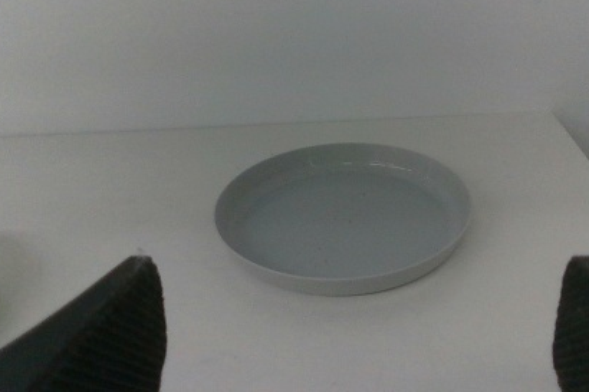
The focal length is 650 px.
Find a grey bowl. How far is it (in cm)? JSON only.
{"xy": [344, 214], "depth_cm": 49.2}
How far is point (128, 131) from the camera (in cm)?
66.2
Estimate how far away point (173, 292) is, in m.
0.424
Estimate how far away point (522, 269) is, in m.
0.432
